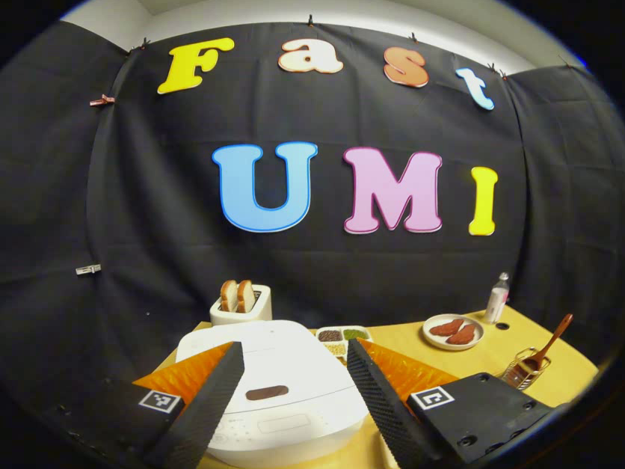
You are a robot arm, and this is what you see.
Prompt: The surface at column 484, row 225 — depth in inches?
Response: about 30.3 inches

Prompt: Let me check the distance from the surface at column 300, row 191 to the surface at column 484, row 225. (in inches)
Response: about 28.9 inches

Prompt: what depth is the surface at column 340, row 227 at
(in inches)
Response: about 29.1 inches

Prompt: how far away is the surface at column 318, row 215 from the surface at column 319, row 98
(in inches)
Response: about 17.8 inches

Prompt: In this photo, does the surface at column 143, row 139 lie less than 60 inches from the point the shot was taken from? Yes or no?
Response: yes

